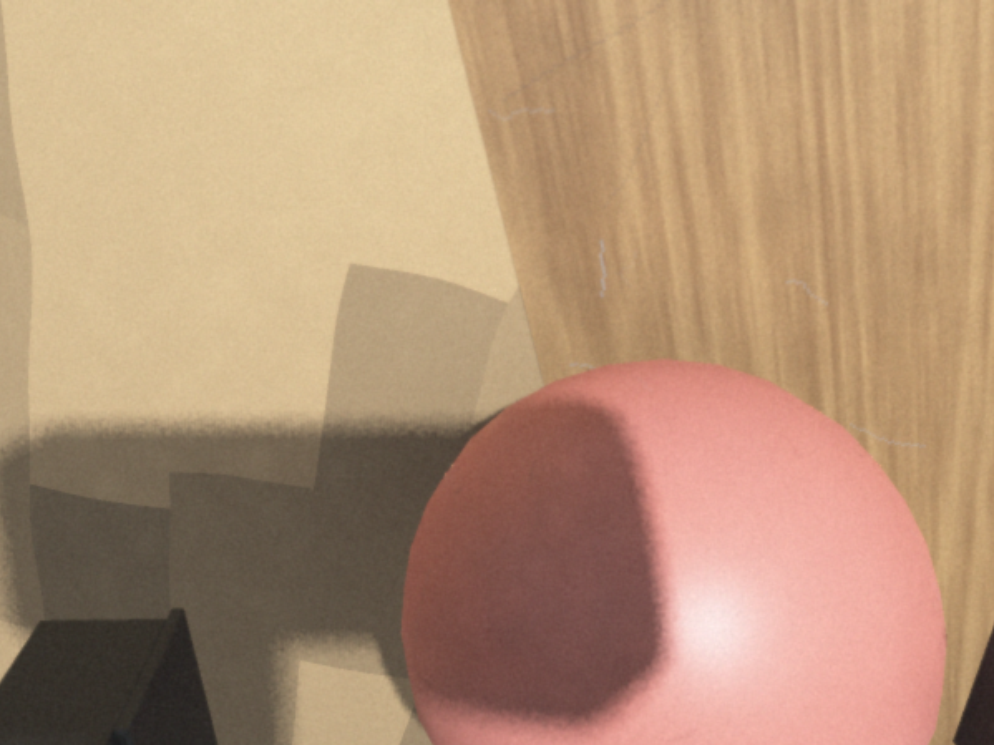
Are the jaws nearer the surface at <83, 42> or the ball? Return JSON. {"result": "ball"}
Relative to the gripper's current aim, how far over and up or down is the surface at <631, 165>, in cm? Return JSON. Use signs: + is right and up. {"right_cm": 0.9, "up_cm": 4.7}
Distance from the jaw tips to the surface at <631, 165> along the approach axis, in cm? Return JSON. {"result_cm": 5.4}
